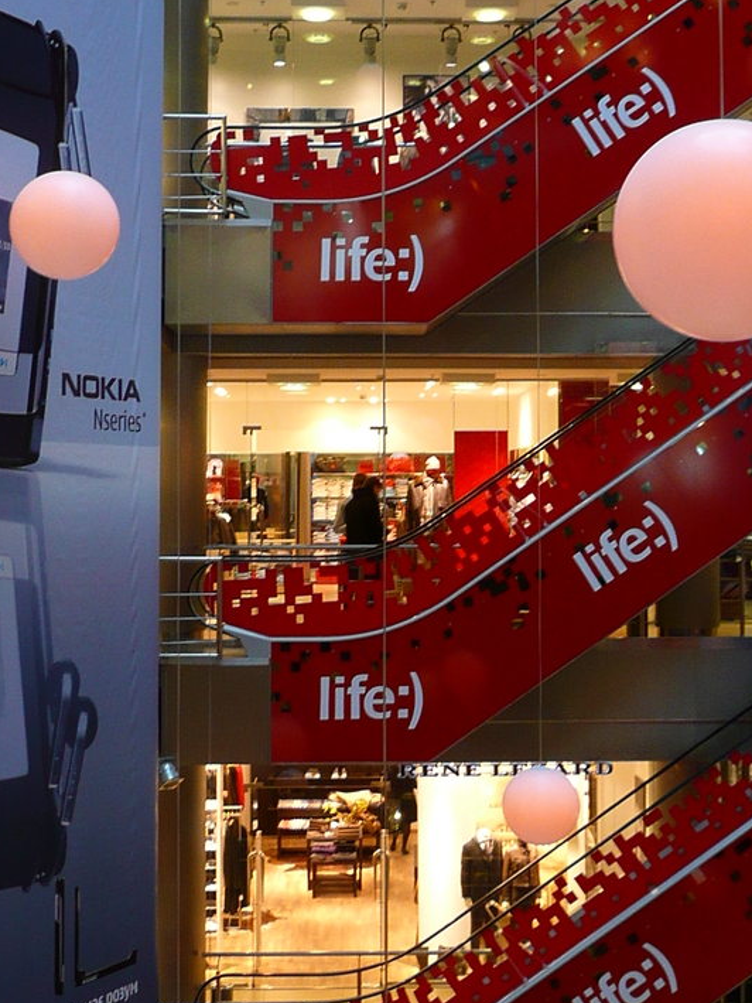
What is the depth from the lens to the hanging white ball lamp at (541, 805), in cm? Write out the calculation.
Edge pixels: (501, 805), (580, 805)
Physical size parallel to the image plane ≈ 29.7 cm
Size in pixels = 580 - 501 = 79 px
Focal length ≈ 1710 px
Distance from the camera = focal length · physical size / size in pixels = 1710 · 29.7 / 79 = 642.9 cm
